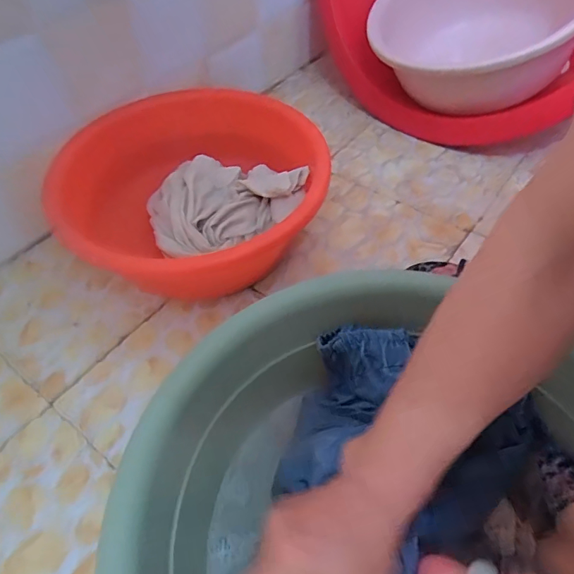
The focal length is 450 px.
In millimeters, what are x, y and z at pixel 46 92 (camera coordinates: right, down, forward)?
(-343, -276, 641)

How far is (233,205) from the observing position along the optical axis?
0.633 metres

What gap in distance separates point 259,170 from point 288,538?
1.707 feet

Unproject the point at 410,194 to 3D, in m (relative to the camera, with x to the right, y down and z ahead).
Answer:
(0.214, -0.162, 0.785)

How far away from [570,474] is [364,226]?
450mm

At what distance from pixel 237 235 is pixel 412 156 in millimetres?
418

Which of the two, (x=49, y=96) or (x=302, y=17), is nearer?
(x=49, y=96)

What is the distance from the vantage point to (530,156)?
32.43 inches

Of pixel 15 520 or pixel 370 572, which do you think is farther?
pixel 15 520

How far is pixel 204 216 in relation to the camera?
0.639 m

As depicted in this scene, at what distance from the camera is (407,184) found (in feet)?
2.619

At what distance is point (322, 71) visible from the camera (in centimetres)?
103.3

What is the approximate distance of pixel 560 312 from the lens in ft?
0.885

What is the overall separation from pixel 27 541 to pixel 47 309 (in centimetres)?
30.3

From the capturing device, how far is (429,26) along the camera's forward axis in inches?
35.30

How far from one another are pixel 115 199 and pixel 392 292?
0.491 m

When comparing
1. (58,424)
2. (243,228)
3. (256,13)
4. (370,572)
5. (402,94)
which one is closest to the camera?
(370,572)

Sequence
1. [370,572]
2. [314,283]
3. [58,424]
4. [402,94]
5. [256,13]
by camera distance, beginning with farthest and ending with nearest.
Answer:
1. [256,13]
2. [402,94]
3. [58,424]
4. [314,283]
5. [370,572]

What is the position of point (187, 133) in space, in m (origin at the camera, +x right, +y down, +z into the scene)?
(-0.167, -0.258, 0.758)

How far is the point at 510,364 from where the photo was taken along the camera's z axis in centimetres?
28.0

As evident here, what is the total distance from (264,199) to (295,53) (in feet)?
1.684

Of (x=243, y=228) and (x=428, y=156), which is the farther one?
(x=428, y=156)

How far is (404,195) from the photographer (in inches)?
30.80
